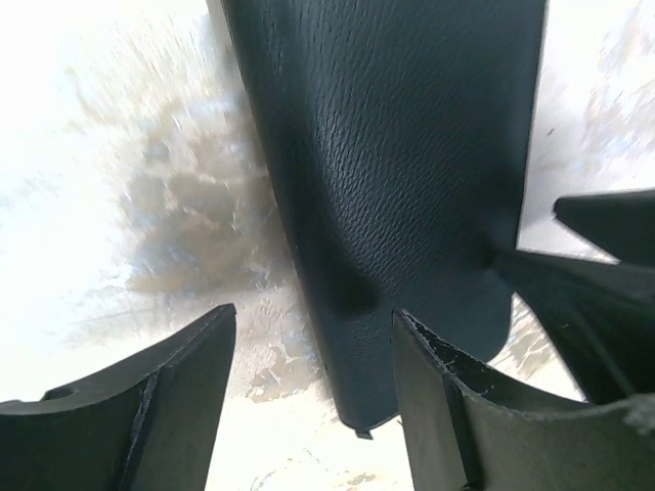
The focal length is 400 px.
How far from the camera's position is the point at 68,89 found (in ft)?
0.380

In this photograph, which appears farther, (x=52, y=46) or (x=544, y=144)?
(x=544, y=144)

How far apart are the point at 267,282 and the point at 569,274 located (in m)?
0.117

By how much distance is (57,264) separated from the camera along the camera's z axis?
5.31 inches

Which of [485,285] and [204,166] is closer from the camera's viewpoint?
[204,166]

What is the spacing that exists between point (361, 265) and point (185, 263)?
67 mm

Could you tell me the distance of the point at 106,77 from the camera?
11.8cm

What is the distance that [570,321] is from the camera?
0.155 m

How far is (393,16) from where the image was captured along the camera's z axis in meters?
0.121

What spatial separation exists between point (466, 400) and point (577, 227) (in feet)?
0.534

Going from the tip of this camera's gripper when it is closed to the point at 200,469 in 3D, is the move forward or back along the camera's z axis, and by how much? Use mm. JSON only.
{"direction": "back", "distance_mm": 40}

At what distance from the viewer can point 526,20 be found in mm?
140

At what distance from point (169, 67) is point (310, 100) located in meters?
0.046

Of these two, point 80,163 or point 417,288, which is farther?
point 417,288

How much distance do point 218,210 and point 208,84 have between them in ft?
0.143

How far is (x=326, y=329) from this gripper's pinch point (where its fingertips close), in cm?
2.2

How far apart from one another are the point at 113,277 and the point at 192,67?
0.259 feet

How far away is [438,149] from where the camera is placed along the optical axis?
0.487 ft

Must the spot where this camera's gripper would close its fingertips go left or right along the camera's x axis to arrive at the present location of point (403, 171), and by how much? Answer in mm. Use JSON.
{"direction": "right", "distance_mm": 34}

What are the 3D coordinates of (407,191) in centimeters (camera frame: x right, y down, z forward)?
(2.8, -2.1, 15.0)

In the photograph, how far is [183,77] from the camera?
0.126m

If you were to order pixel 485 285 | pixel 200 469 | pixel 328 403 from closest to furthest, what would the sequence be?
pixel 200 469, pixel 485 285, pixel 328 403

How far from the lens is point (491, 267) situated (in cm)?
18.8

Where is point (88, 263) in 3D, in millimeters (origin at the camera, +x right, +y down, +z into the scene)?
(-86, 5, 138)

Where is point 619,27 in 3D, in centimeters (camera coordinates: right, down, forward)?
(13.1, -10.2, 18.2)

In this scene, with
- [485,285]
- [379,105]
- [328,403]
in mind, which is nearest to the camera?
[379,105]

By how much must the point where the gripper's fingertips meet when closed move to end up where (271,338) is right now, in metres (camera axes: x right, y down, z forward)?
(-0.020, 0.016, 0.034)
